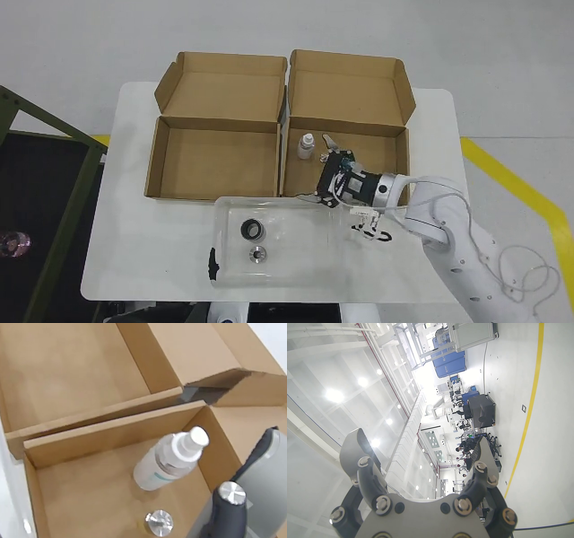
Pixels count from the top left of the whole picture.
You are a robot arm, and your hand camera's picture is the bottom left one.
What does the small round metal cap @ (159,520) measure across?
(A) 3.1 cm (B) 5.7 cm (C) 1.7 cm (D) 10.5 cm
(A)
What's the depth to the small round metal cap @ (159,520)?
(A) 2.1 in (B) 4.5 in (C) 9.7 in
(C)
